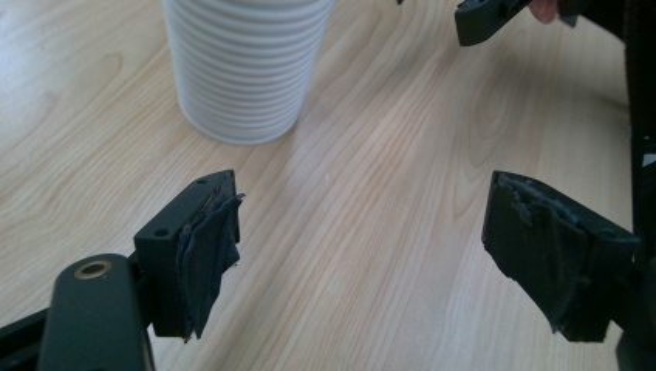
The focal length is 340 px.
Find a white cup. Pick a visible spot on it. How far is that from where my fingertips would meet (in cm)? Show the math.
Where the fingertips would meet: at (358, 204), depth ≈ 11.2 cm
White cup: at (245, 42), depth ≈ 12.9 cm
Forward = object depth - fingertip depth = 12.9 - 11.2 = 1.7 cm
Right of the fingertips ≈ -4.2 cm
Down from the fingertips ≈ -6.2 cm
Straight-line distance = √(forward² + right² + down²) = √(1.7² + (-4.2)² + (-6.2)²) = 7.7 cm
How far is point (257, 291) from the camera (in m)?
0.153
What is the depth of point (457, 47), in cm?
29.4
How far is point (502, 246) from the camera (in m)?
0.092
